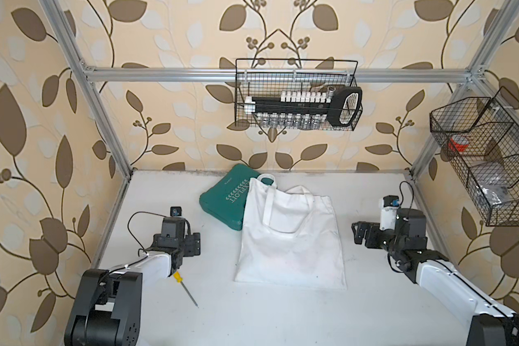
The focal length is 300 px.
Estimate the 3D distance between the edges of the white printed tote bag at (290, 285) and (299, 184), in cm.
40.3
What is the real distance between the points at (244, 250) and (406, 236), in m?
0.474
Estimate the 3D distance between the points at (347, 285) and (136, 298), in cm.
65.2
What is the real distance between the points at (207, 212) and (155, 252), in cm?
42.0
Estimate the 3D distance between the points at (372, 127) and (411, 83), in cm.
18.6
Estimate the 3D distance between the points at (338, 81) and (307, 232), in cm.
48.8
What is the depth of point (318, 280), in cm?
90.8
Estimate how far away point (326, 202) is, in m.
1.121
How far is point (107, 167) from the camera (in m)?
1.140
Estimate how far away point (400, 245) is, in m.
0.688
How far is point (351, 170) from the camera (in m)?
1.262
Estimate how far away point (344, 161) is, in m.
1.224
